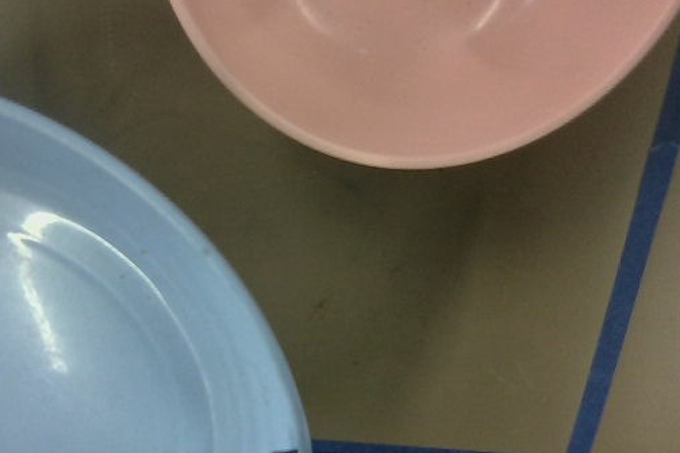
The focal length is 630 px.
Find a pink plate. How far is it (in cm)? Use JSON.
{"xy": [387, 53], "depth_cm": 19.9}
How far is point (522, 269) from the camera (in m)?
0.235
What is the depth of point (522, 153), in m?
0.220
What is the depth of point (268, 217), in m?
0.231
